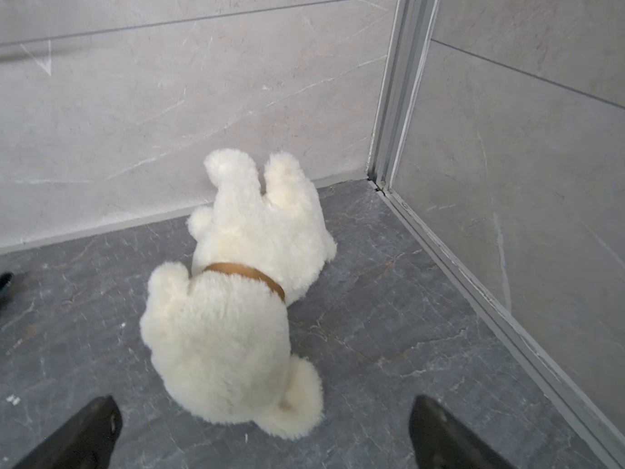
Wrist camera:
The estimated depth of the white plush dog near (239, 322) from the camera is 21.3 centimetres.
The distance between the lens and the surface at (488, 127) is 37.5 centimetres.
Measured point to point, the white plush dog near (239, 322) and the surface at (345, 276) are 18.0 centimetres apart.
